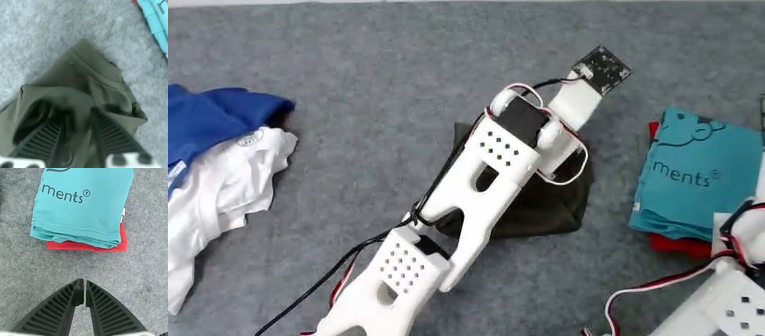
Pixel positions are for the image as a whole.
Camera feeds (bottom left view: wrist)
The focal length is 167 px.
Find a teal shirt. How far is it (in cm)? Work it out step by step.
Position in the image: (84, 205)
Opposite edges: (34, 206), (124, 210)
Apparent size = √((124 − 34)² + (210 − 206)²) = 90 px
Physical size ≈ 14.8 cm
Depth = focal length × physical size / apparent size = 167 × 14.8 / 90 = 27.5 cm
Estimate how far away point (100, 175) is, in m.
0.282
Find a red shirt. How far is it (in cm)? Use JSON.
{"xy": [84, 245], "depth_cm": 27.9}
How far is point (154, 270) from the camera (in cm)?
35.8
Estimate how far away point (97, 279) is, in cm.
31.9
